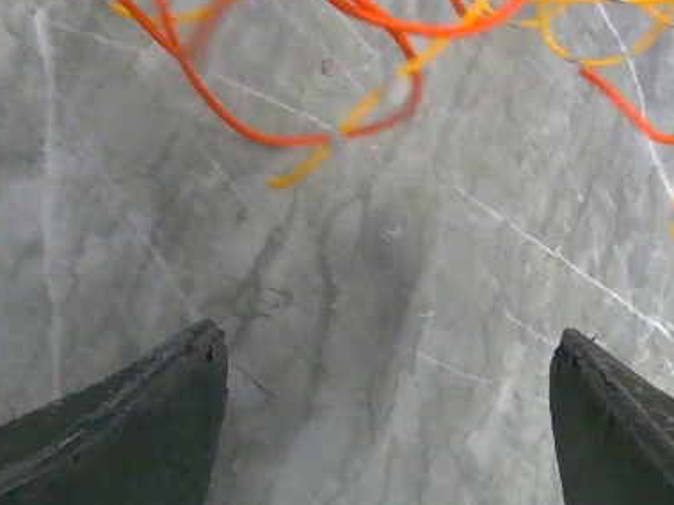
Prompt: Is the spot at x=523, y=447 nearer to the point the photo was taken from than the spot at x=292, y=486?
Response: no

Prompt: what's the gap in depth from the spot at x=637, y=493 to the spot at x=226, y=66
Give it in millimetres.
Response: ~84 millimetres

Prompt: What's the camera's distance to the spot at x=338, y=363? Give it in millimetres.
Response: ~174 millimetres

Prompt: Does the spot at x=20, y=447 lie farther from the camera than the spot at x=367, y=290?
Response: no

Prompt: how far between the spot at x=292, y=486 and the spot at x=637, y=493
Give it in millimetres.
Response: ~95 millimetres

